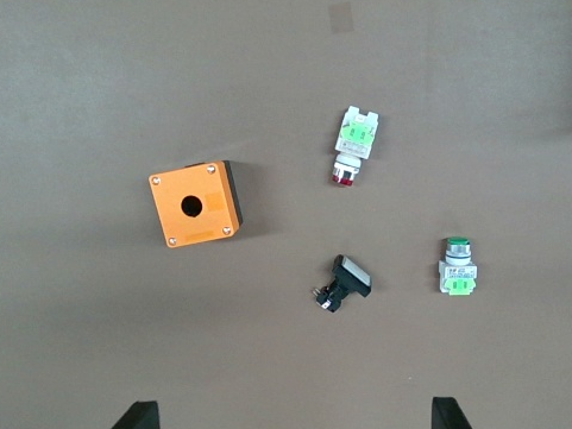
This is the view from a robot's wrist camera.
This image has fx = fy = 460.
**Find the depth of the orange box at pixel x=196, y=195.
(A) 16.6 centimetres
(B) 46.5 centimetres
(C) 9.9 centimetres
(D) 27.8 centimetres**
(B)

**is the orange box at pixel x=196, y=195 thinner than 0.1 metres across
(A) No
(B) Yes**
(B)

